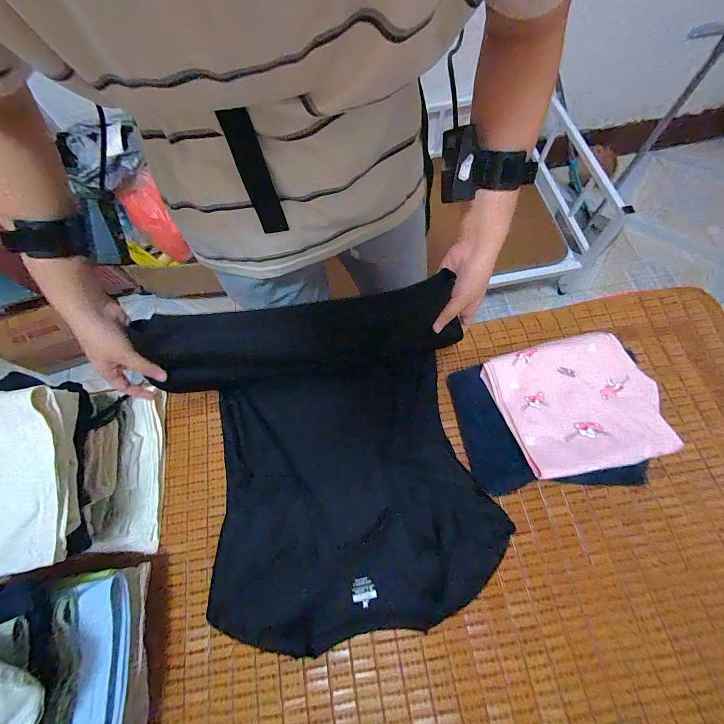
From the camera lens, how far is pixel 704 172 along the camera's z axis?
138.1 centimetres

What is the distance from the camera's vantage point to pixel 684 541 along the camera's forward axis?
484 mm

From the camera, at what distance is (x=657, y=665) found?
434 mm

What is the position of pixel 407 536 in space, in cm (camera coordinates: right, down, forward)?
(6.8, 25.9, 49.4)

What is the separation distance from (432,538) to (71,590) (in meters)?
0.452

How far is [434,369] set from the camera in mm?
560

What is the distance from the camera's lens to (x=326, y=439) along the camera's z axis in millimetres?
551

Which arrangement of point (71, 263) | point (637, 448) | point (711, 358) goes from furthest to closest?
1. point (711, 358)
2. point (637, 448)
3. point (71, 263)

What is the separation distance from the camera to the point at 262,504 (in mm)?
516

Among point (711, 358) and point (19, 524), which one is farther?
point (711, 358)

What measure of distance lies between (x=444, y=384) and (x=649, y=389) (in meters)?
0.285

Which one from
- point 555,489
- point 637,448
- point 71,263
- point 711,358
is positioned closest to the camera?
point 71,263

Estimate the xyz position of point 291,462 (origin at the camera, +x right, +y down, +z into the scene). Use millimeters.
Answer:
(-114, 163, 539)

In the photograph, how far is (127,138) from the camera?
89.9cm

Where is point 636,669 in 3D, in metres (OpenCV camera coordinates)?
(0.359, 0.400, 0.434)

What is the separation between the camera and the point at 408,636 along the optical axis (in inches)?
17.92

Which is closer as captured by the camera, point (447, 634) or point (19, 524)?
point (19, 524)

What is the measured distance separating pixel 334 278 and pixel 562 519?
0.512m

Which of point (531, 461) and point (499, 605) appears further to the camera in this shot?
point (499, 605)

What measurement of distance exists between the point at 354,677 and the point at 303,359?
17.75 inches

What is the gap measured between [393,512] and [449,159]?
0.472m

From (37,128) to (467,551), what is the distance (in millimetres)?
700

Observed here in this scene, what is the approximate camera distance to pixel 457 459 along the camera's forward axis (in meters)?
0.524
